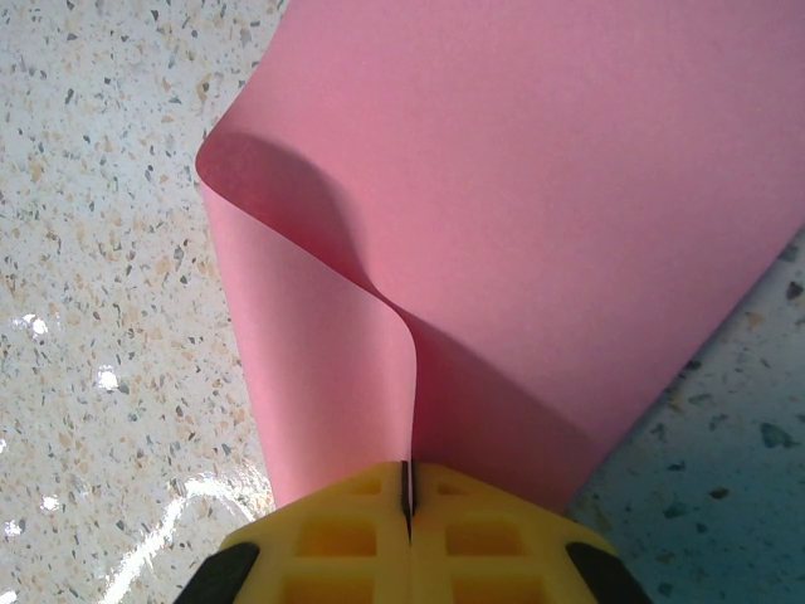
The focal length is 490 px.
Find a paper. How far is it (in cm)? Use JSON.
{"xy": [528, 189], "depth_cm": 8.0}
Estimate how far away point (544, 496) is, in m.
0.084
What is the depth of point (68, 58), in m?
0.126
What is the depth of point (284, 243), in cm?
10.0
